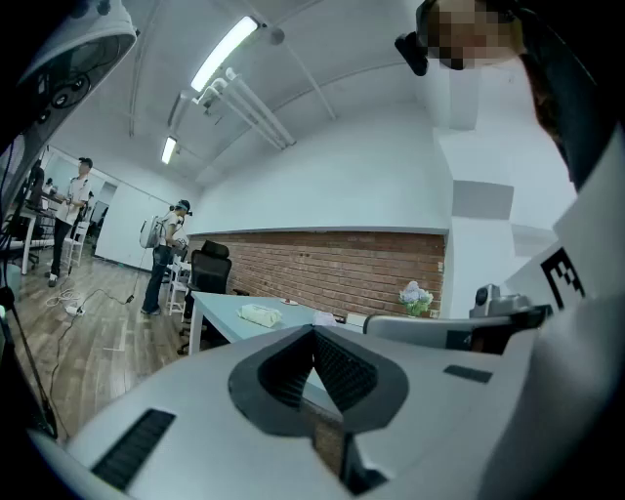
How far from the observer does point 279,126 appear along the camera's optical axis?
5.224ft

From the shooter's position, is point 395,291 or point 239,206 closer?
point 395,291

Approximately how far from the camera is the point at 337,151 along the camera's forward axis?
4.470ft

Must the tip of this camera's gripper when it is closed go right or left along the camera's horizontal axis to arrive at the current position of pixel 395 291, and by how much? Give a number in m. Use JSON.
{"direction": "right", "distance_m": 0.559}

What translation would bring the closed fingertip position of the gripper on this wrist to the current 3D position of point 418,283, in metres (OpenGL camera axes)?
(0.703, -0.165, -0.746)

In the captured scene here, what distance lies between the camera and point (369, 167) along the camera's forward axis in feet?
3.676

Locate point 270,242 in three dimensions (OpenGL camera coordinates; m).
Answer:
(-0.494, 0.100, -1.665)

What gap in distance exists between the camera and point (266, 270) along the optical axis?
1576mm

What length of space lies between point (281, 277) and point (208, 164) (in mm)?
3637

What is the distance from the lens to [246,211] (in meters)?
1.904

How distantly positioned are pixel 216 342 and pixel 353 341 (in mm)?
1883

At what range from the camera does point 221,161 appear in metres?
2.772

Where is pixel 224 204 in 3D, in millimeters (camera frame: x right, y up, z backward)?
(-1647, 871, -2437)

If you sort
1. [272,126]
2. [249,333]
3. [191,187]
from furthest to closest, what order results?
[191,187]
[272,126]
[249,333]

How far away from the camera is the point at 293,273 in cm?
138.2

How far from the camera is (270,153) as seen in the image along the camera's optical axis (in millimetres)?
2089

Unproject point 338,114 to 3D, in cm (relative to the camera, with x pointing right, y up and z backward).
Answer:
(35.0, 186.5, -156.7)

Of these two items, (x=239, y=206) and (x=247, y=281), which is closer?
(x=247, y=281)

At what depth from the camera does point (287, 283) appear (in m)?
1.383

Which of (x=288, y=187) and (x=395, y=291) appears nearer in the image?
(x=395, y=291)

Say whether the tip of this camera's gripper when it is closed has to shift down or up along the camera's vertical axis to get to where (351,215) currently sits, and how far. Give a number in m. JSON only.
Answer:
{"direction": "up", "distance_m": 0.331}

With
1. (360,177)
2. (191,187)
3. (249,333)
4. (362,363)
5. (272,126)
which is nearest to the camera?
(362,363)

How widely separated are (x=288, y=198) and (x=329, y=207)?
536mm

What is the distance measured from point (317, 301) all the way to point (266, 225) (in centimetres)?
99.0

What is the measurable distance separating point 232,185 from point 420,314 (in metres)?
3.296

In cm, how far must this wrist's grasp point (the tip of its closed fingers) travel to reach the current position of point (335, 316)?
104.1

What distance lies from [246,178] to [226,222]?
0.835 metres
